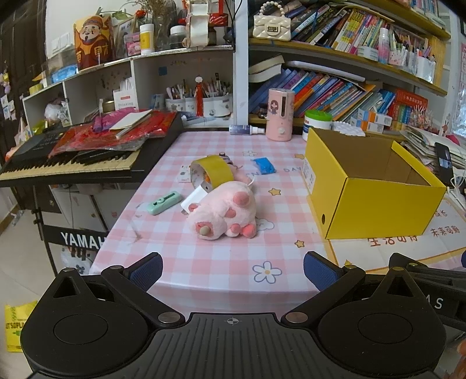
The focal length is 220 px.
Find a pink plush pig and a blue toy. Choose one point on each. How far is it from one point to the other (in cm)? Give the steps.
Pink plush pig: pixel (224, 211), depth ≈ 30.2 cm
Blue toy: pixel (264, 165), depth ≈ 48.3 cm
Offset across the image ≈ 12.4 cm
Depth offset = 48.3 − 30.2 = 18.1 cm
Distance = √(offset across the image² + depth offset²) = √(12.4² + 18.1²) = 21.9 cm
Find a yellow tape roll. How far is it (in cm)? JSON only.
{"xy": [214, 172], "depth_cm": 35.7}
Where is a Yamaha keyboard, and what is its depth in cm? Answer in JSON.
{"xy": [73, 163], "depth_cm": 54.0}
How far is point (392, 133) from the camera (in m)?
0.716
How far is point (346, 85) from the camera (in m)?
0.665
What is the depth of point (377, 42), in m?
0.529
